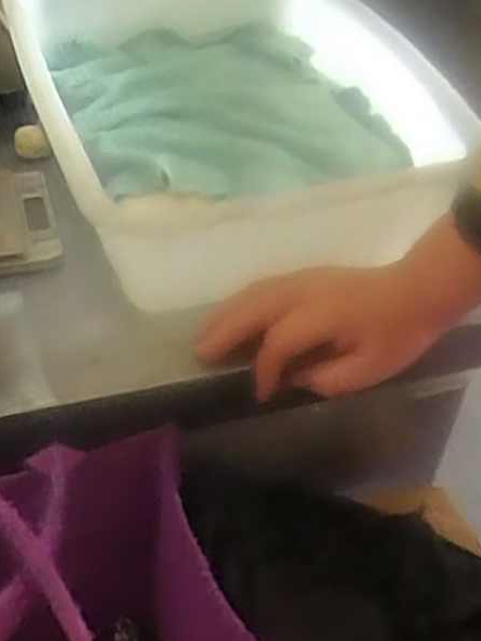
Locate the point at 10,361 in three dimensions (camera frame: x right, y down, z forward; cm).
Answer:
(-13.7, 2.4, 47.1)

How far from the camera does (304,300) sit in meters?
0.477

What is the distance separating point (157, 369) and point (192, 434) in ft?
0.201

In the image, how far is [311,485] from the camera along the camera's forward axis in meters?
0.574

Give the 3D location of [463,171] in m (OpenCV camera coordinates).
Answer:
(0.138, -0.092, 0.479)

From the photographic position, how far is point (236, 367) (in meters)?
0.477

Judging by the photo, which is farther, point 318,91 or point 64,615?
point 318,91

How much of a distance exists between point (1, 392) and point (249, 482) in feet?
0.622

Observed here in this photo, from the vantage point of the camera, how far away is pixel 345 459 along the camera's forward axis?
0.574 m

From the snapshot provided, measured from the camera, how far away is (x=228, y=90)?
636mm

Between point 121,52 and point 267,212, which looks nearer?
point 267,212

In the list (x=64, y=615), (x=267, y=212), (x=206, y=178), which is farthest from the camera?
(x=206, y=178)

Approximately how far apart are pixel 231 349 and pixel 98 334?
87 mm

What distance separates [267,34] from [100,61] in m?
0.154

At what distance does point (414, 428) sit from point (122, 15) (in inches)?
16.92

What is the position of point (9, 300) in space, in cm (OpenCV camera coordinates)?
(-14.8, -1.3, 50.8)

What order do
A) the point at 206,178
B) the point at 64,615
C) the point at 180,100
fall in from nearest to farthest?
the point at 64,615
the point at 206,178
the point at 180,100

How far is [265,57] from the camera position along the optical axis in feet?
2.218

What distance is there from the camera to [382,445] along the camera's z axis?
1.898 feet

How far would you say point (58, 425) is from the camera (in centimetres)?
45.9

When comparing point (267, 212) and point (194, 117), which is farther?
point (194, 117)

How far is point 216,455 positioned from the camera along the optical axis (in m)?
0.532

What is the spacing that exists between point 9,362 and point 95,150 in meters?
0.170
